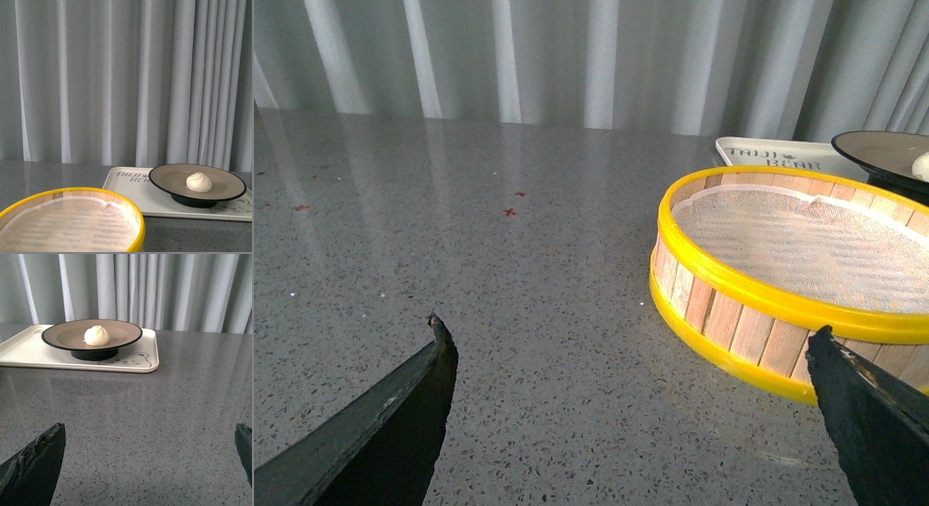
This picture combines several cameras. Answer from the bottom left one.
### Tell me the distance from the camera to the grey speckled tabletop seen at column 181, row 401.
About 340 mm.

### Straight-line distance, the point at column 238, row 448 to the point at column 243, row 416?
About 247 mm.

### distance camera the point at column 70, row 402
About 335 mm.

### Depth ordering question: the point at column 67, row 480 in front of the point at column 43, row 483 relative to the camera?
Nope.

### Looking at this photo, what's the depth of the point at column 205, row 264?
About 610 mm.

